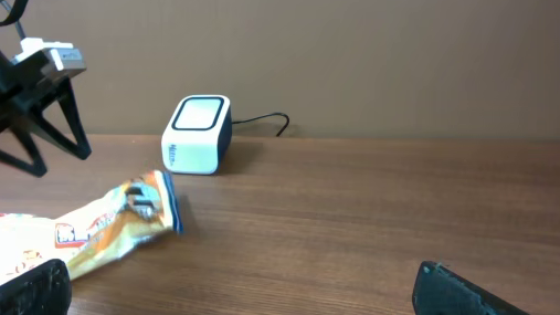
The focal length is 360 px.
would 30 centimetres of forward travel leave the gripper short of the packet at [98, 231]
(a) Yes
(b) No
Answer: (b) No
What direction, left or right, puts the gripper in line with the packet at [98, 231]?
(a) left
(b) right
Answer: (a) left
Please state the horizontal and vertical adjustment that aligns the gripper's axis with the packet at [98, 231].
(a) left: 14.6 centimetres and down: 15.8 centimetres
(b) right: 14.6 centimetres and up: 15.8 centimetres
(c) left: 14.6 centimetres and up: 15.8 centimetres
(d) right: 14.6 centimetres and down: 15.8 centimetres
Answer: (a) left: 14.6 centimetres and down: 15.8 centimetres
